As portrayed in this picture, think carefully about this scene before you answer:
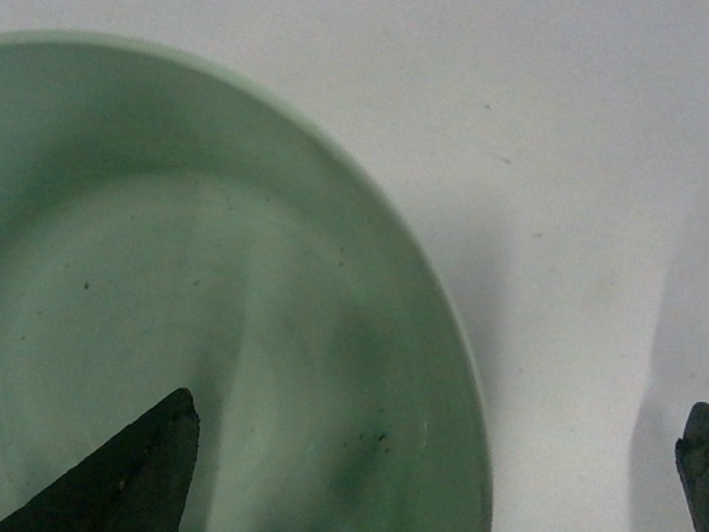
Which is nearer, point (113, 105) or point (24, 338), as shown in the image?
point (113, 105)

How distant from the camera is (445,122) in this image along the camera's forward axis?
11.9cm

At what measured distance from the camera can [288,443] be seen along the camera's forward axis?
120mm

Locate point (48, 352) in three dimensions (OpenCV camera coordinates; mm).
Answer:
(-64, 18, 125)

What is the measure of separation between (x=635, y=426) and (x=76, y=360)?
11.6 cm

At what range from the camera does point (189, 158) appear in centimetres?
11.4

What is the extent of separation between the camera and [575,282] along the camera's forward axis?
11.5cm

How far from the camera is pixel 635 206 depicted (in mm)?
115

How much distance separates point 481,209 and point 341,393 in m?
0.047

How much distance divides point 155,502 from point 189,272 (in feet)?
0.161

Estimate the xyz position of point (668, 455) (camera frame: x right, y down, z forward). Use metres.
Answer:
(0.063, 0.038, 0.112)

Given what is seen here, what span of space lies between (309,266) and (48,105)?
0.052 metres

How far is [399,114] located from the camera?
0.395ft

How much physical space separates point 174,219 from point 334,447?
0.057 metres

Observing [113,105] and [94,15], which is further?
[94,15]

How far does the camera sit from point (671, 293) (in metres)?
0.113

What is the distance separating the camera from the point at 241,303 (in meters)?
0.120

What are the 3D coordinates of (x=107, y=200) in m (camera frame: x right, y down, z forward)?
(-0.049, -0.013, 0.120)

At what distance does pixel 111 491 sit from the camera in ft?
0.246

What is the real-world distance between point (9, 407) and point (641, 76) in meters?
0.148
